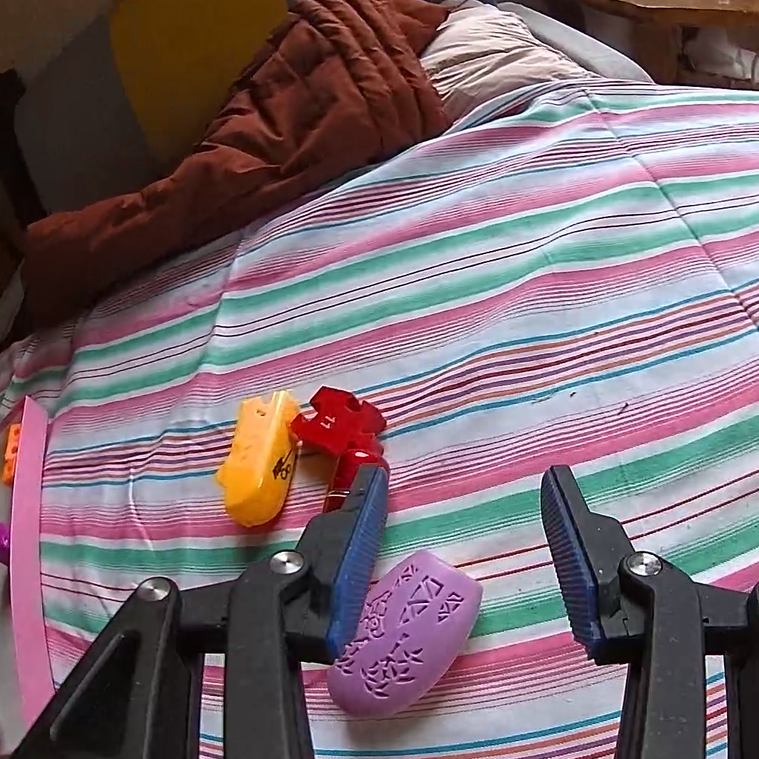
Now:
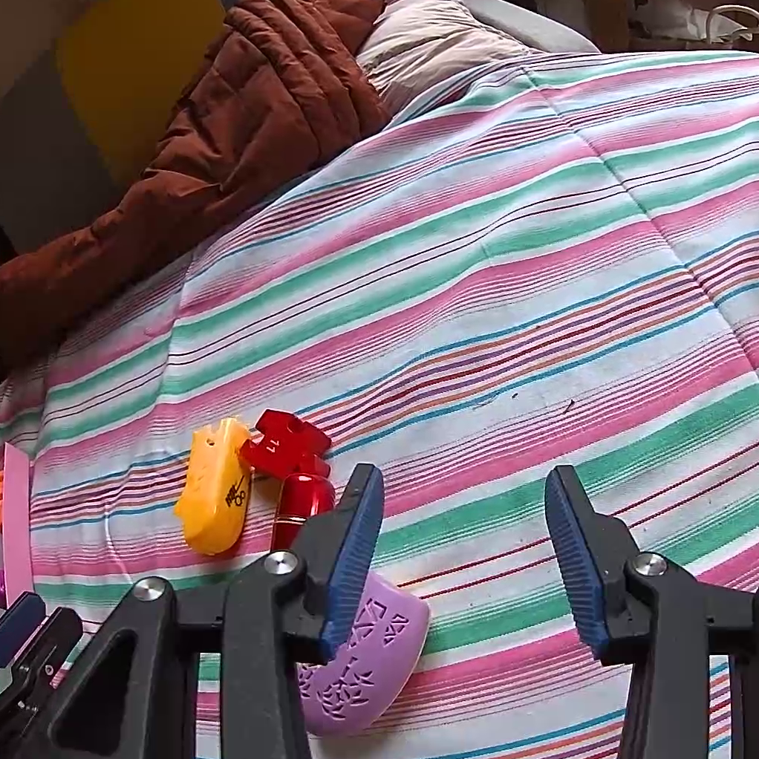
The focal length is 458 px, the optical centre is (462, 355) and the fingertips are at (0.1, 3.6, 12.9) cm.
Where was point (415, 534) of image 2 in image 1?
[469, 518]
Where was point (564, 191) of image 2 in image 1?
[622, 211]
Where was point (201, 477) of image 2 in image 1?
[249, 446]
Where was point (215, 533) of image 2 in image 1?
[256, 504]
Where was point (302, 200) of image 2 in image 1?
[364, 190]
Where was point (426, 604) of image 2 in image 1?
[480, 585]
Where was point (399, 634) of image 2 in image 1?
[453, 613]
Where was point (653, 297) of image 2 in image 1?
[703, 316]
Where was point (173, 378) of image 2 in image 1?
[218, 349]
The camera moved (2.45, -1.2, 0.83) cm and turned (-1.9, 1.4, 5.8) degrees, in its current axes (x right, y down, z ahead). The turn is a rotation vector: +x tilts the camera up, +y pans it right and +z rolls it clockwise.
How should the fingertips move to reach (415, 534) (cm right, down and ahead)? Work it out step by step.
Match in image 1: (469, 518)
Lens distortion: too large to triangulate
Depth ≈ 18.0 cm
Right of the camera ≈ -2.0 cm
Down from the camera ≈ 7.5 cm
From the fingertips = (right, down, depth) - fingertips = (-2.0, 7.5, 18.0) - (0.1, 3.6, 12.9) = (-2.1, 3.9, 5.1) cm
Between the fingers? no
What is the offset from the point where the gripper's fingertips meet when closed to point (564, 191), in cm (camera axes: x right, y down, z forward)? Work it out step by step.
Match in image 1: (622, 211)
Lens distortion: too large to triangulate
Depth ≈ 26.4 cm
Right of the camera ≈ 6.3 cm
Down from the camera ≈ -10.1 cm
From the fingertips = (right, down, depth) - fingertips = (6.3, -10.1, 26.4) - (0.1, 3.6, 12.9) = (6.2, -13.7, 13.5) cm
Between the fingers? no
